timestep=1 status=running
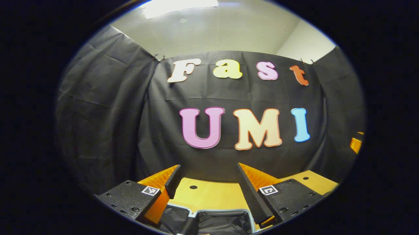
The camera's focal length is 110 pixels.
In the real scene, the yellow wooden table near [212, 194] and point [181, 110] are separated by seven hundred seven millimetres, point to point.
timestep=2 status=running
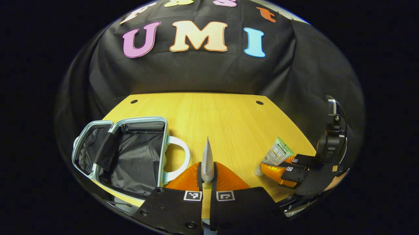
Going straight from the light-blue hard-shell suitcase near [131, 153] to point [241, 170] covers three hundred forty-five millimetres.
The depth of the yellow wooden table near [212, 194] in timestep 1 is four hundred sixty-one millimetres.
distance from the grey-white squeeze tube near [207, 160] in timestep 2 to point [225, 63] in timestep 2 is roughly six hundred thirty millimetres
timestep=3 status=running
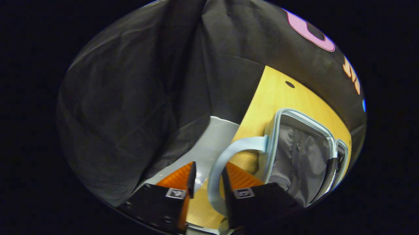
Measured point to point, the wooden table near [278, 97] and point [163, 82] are four hundred thirty-one millimetres apart.
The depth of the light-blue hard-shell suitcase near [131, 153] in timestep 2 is two hundred fifty-two millimetres.
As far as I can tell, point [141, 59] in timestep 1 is eight hundred nine millimetres from the camera.
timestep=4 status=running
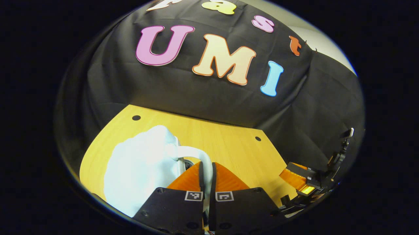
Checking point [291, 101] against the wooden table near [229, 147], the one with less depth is the wooden table near [229, 147].
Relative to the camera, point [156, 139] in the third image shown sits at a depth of five hundred five millimetres.
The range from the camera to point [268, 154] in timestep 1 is six hundred thirty-one millimetres.
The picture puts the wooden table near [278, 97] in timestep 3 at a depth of two hundred seventy-seven millimetres.
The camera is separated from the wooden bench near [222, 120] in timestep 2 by four hundred forty-three millimetres.
